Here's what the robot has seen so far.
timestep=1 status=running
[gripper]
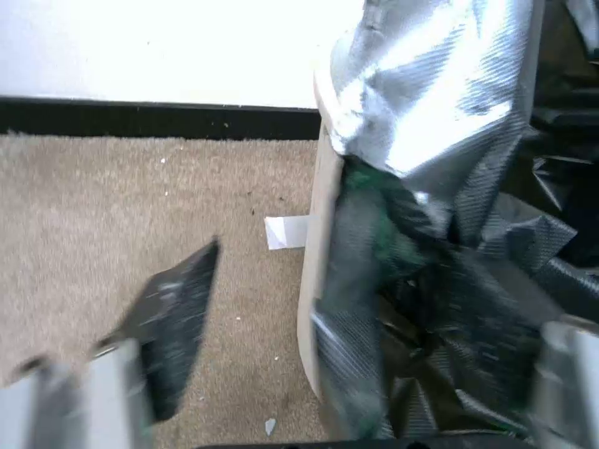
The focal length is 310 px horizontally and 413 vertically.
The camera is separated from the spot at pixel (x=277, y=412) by 13.8 inches.
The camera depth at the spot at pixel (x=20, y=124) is 19.3 inches.
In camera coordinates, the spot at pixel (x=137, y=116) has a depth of 20.6 inches.
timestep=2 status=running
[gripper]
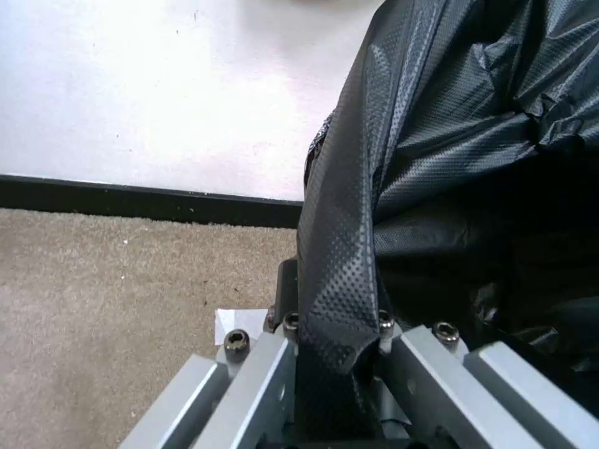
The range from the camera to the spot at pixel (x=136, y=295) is 19.4 inches.
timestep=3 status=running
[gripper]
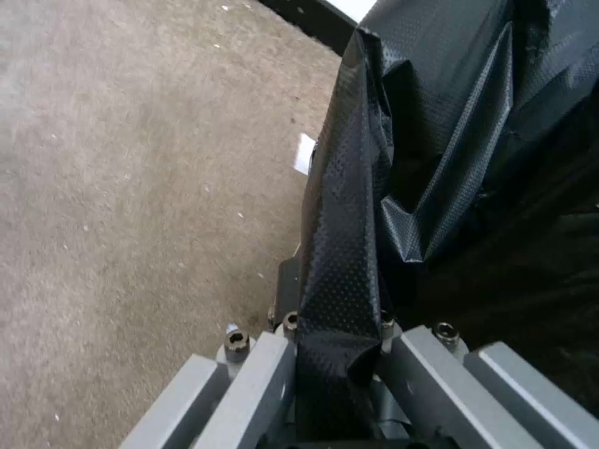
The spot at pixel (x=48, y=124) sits 13.4 inches from the camera.
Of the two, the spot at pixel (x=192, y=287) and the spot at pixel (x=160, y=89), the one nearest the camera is the spot at pixel (x=192, y=287).
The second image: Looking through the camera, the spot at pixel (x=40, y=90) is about 17.7 inches away.
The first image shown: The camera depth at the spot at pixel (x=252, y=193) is 20.7 inches.
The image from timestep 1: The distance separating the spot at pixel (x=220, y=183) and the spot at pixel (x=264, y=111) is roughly 5.3 inches.
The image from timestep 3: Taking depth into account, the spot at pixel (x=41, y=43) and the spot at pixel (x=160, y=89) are 5.4 inches apart.
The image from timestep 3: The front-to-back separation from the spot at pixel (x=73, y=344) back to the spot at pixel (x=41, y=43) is 2.9 inches.
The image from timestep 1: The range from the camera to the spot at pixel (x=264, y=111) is 22.4 inches.
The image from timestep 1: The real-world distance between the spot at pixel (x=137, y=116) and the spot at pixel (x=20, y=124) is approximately 7.0 inches.
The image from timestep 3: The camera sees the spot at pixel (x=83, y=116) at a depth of 14.0 inches.
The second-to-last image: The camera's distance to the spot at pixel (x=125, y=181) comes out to 21.5 inches.
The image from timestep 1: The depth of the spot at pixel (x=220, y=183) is 20.6 inches.
